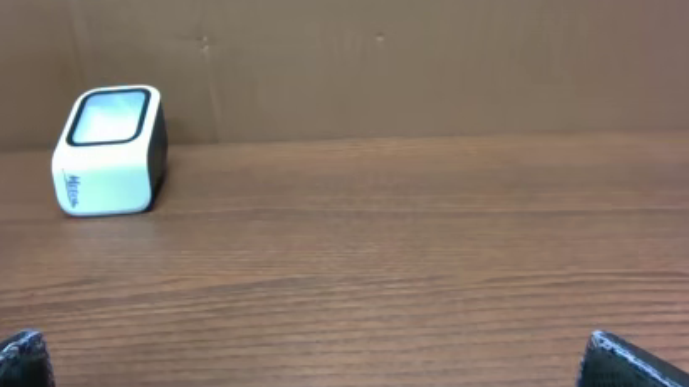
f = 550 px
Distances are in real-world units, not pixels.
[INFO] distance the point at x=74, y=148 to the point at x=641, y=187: 20.5 inches
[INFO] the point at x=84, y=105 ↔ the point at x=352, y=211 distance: 11.5 inches
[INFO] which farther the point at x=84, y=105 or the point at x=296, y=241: the point at x=84, y=105
